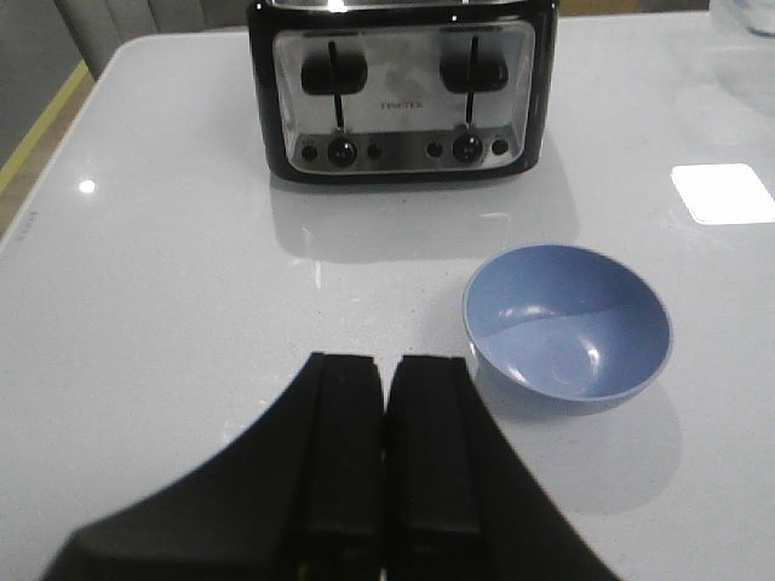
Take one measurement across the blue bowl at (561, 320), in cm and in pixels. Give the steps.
Actual span ≈ 13.1 cm
Edges: (466, 289), (666, 355)
Span in pixels = √((666 - 466)² + (355 - 289)²) = 211 px
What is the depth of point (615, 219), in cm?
53.9
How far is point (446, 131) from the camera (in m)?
0.537
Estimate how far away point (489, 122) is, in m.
0.531
